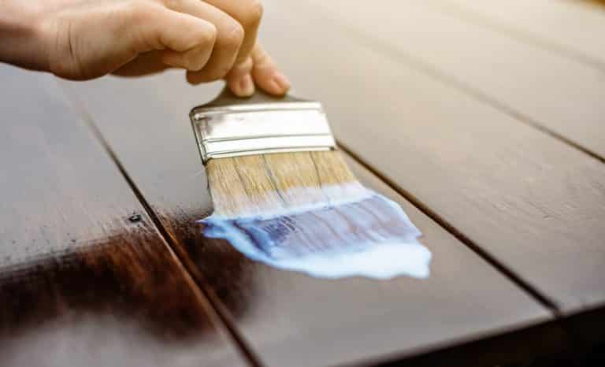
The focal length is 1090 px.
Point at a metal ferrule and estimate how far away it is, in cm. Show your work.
Location: (260, 128)
Edges: (194, 131), (329, 127)
Apparent size = sqrt((329 - 194)**2 + (131 - 127)**2) = 135 px
Actual size ~ 6.7 cm
Depth = focal length * actual size / apparent size = 1090 * 6.7 / 135 = 54.1 cm
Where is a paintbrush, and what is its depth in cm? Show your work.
Location: (296, 194)
Edges: (192, 111), (424, 276)
Apparent size = sqrt((424 - 192)**2 + (276 - 111)**2) = 285 px
Actual size ~ 12.8 cm
Depth = focal length * actual size / apparent size = 1090 * 12.8 / 285 = 49.0 cm
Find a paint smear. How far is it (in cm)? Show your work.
Location: (330, 239)
Edges: (204, 231), (429, 251)
Apparent size = sqrt((429 - 204)**2 + (251 - 231)**2) = 226 px
Actual size ~ 9.5 cm
Depth = focal length * actual size / apparent size = 1090 * 9.5 / 226 = 45.8 cm
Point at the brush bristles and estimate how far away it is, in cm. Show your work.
Location: (278, 182)
Edges: (210, 187), (354, 176)
Apparent size = sqrt((354 - 210)**2 + (187 - 176)**2) = 144 px
Actual size ~ 6.6 cm
Depth = focal length * actual size / apparent size = 1090 * 6.6 / 144 = 50.0 cm
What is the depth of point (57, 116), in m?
0.57
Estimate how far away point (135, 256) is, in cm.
44.1
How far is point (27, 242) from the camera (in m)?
0.45
